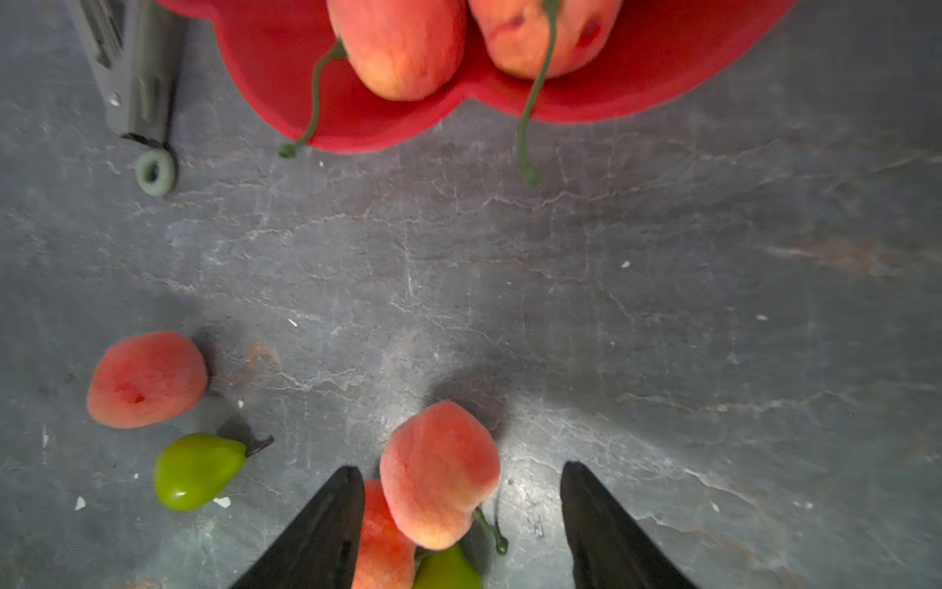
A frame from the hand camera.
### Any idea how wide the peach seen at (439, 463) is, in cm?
3.7 cm.

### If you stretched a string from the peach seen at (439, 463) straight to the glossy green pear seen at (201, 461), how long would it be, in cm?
12.4 cm.

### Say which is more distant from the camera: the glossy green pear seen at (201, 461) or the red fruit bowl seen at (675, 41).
The glossy green pear.

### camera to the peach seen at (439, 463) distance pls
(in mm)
109 mm.

